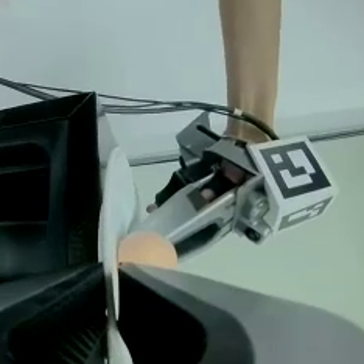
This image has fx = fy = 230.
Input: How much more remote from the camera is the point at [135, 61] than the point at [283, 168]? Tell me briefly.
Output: Close to 510 millimetres.
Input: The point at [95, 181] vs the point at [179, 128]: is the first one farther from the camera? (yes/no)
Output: No.
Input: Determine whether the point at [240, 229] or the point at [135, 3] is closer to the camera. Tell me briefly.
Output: The point at [240, 229] is the nearer one.
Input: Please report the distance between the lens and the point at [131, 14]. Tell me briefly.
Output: Estimated at 768 millimetres.
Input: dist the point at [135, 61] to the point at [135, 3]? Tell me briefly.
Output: 313 millimetres or so.
